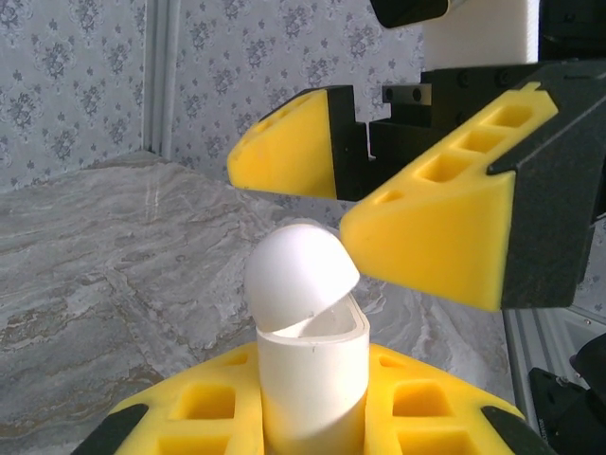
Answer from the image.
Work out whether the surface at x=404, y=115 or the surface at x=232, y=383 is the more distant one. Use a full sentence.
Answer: Ranking the surface at x=404, y=115 and the surface at x=232, y=383 by depth, the farther comes out as the surface at x=404, y=115.
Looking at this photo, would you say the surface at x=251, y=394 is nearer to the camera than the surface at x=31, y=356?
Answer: Yes.
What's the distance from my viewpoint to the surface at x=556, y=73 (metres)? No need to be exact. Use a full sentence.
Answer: The z-distance from the camera to the surface at x=556, y=73 is 0.09 m.
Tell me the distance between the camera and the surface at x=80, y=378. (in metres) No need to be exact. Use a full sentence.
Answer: The depth of the surface at x=80, y=378 is 0.32 m.
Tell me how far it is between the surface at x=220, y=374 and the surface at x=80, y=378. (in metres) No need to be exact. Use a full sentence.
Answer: The 3D distance between the surface at x=220, y=374 and the surface at x=80, y=378 comes to 0.32 m.
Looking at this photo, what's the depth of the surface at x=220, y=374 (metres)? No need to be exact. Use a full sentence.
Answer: The camera is separated from the surface at x=220, y=374 by 0.07 m.
